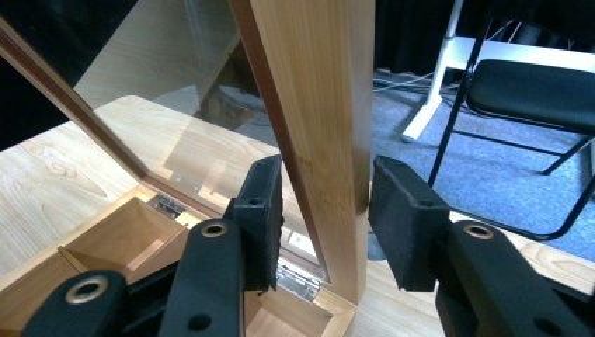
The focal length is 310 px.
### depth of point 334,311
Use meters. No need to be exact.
0.19

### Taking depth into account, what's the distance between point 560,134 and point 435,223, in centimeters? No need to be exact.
189

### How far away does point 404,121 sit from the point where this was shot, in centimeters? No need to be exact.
161

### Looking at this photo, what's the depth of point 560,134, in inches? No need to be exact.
58

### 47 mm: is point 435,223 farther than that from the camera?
Yep

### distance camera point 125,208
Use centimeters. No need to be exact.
28

